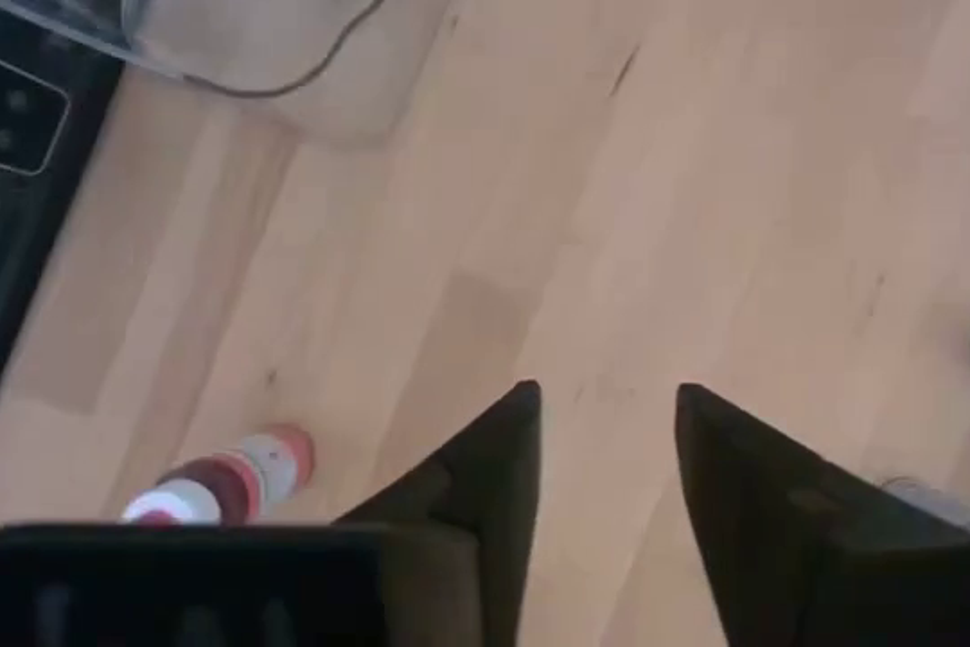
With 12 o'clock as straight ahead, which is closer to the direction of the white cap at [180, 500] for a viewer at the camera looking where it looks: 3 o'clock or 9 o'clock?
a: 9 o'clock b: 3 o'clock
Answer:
a
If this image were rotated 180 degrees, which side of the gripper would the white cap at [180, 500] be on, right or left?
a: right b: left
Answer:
a
